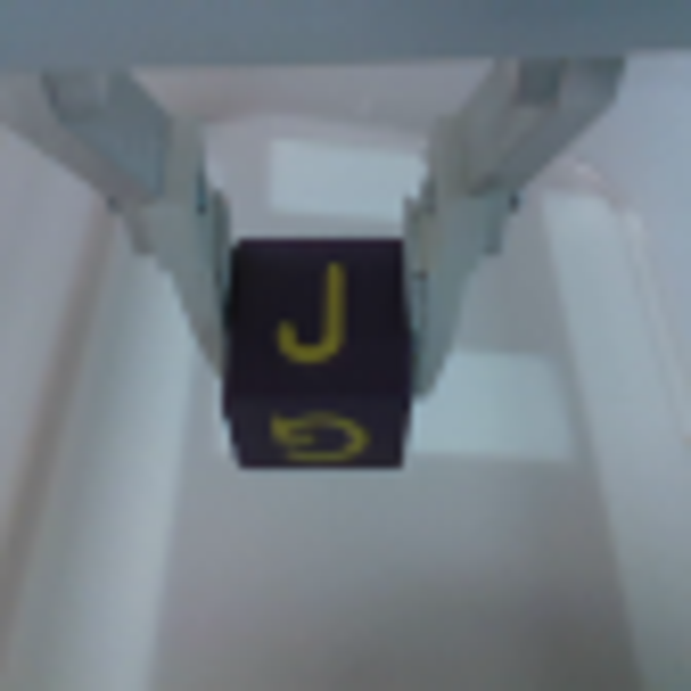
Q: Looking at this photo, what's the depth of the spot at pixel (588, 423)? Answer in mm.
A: 329
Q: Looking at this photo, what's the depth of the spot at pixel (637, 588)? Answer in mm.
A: 291
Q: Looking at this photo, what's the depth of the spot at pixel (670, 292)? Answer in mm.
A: 377
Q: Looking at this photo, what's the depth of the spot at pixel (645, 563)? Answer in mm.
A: 297
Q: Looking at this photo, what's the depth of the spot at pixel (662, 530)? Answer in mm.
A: 305
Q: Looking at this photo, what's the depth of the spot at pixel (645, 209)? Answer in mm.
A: 407
